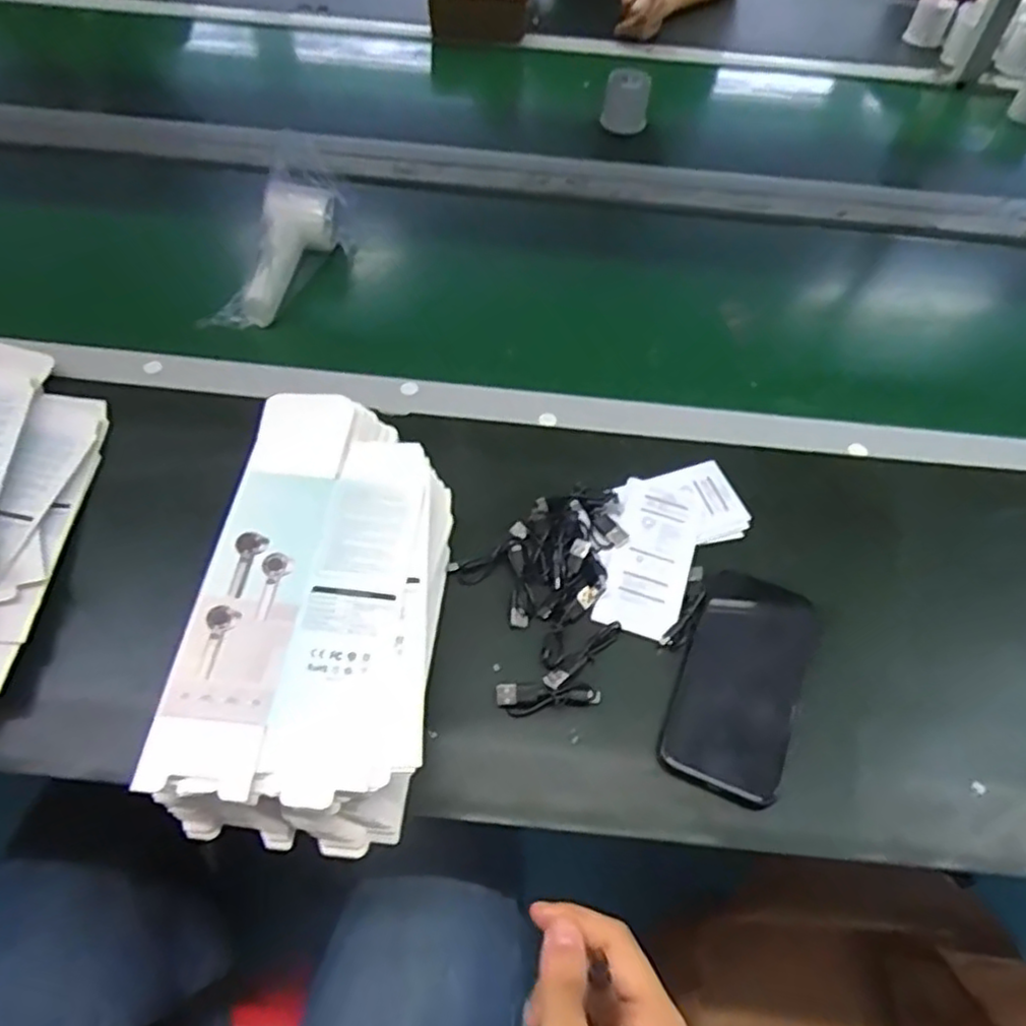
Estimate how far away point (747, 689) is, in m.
0.457
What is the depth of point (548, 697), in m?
0.445
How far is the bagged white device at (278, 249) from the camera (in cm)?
64.6
